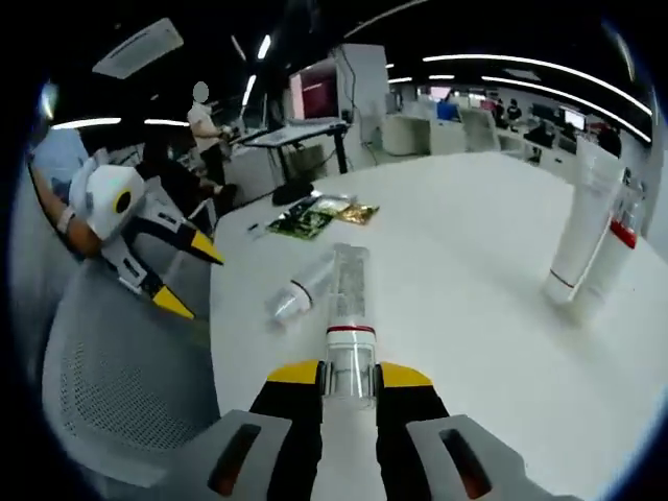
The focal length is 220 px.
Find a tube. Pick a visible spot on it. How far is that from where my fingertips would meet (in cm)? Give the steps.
Where the fingertips would meet: pixel (366, 351), depth ≈ 12.8 cm
Tube: pixel (351, 333), depth ≈ 11.7 cm
Forward = object depth - fingertip depth = 11.7 - 12.8 = -1.1 cm
Right of the fingertips ≈ -0.9 cm
Down from the fingertips ≈ -1.6 cm
Total distance = √(forward² + right² + down²) = √((-1.1)² + (-0.9)² + (-1.6)²) = 2.1 cm
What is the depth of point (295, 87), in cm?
66.0
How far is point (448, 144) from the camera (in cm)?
218.1
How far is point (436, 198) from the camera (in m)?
0.397
